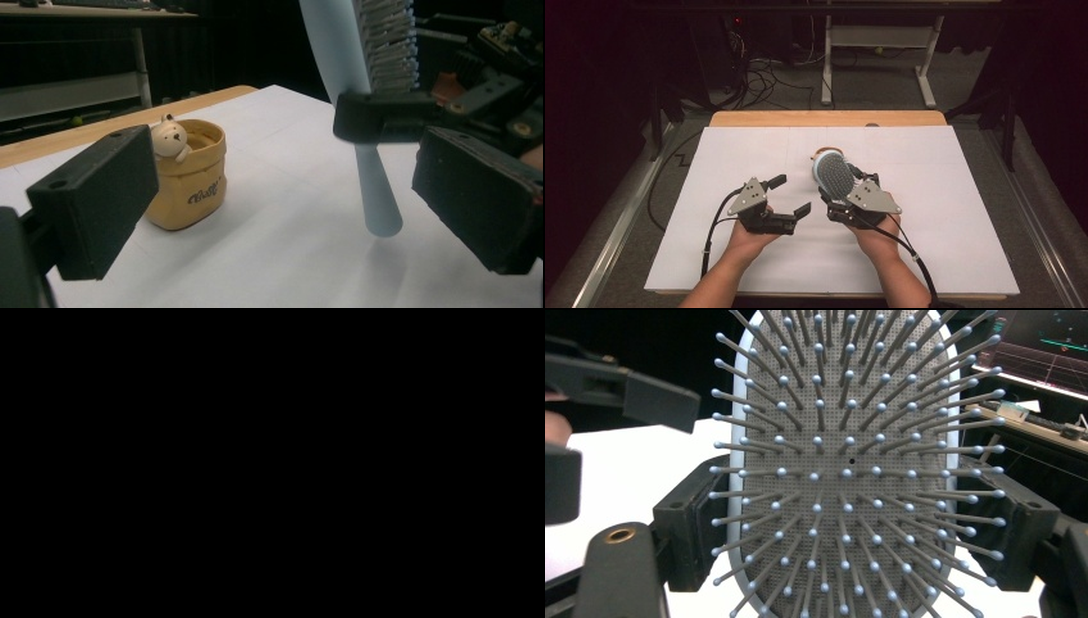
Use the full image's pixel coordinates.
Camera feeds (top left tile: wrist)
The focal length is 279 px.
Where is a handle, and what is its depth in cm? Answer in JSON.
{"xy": [377, 198], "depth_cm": 20.3}
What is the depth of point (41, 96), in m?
1.37
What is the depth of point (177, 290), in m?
0.20
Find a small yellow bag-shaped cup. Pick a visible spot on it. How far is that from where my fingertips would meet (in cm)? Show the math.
Where the fingertips would meet: pixel (284, 142), depth ≈ 10.8 cm
Small yellow bag-shaped cup: pixel (188, 176), depth ≈ 23.2 cm
Forward = object depth - fingertip depth = 23.2 - 10.8 = 12.4 cm
Right of the fingertips ≈ -7.4 cm
Down from the fingertips ≈ 2.3 cm
Distance = sqrt(forward^2 + right^2 + down^2) = sqrt(12.4^2 + (-7.4)^2 + 2.3^2) = 14.6 cm
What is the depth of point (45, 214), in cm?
5.8
